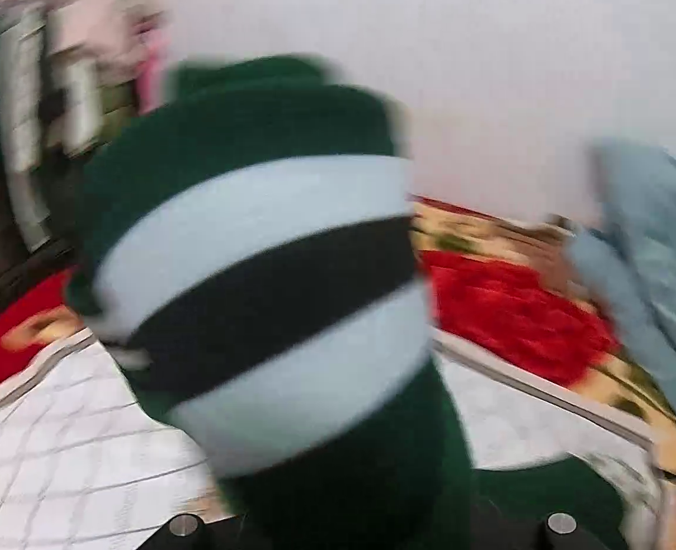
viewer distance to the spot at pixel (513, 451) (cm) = 36
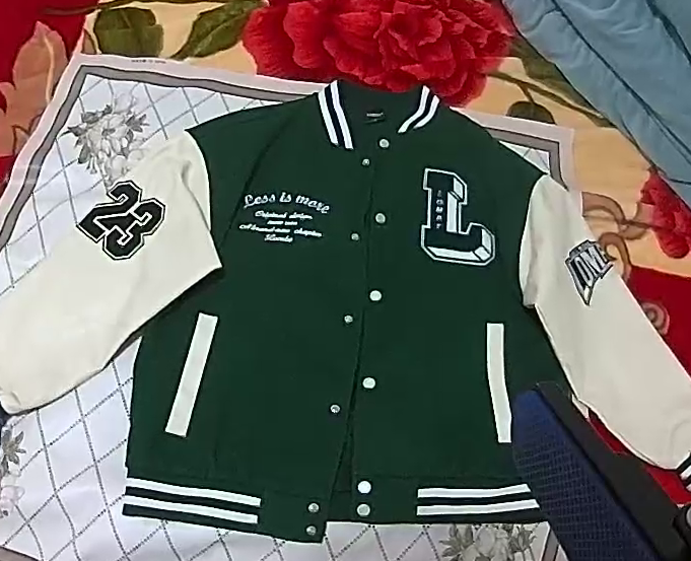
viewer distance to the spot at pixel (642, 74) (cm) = 85
